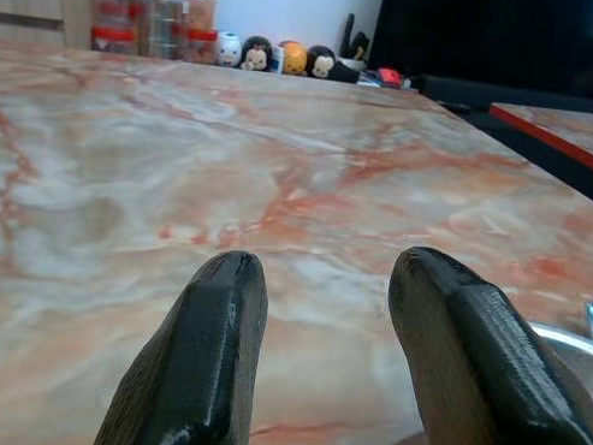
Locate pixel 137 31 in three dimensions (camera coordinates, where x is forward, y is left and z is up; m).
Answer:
(1.344, 0.437, 0.525)

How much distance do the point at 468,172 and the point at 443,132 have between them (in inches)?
6.17

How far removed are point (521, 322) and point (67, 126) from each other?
494 millimetres

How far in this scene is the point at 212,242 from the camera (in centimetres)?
33.0

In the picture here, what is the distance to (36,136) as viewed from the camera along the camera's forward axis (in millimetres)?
446

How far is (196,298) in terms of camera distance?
0.244ft

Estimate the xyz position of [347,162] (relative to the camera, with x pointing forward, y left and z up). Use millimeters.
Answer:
(513, -53, 62)

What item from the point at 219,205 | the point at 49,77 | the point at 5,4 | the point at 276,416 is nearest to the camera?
the point at 276,416

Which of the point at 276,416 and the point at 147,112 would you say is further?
the point at 147,112

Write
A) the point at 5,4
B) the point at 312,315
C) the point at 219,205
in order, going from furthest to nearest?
the point at 5,4, the point at 219,205, the point at 312,315

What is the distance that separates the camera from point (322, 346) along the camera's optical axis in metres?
0.255

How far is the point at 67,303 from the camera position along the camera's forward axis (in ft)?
0.833

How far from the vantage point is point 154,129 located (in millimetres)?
509

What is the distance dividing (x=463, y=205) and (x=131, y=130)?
13.30 inches

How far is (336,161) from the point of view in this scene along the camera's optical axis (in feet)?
1.676

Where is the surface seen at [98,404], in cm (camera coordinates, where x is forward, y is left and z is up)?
(20.3, 8.4, -7.7)

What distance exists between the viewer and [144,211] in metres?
0.353

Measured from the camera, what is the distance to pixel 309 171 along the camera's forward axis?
1.558 ft

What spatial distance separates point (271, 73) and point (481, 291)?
815 mm

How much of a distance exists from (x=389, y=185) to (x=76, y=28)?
3.126ft

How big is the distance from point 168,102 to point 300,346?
0.441 metres

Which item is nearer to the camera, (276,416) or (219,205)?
(276,416)

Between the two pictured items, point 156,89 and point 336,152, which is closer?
point 336,152
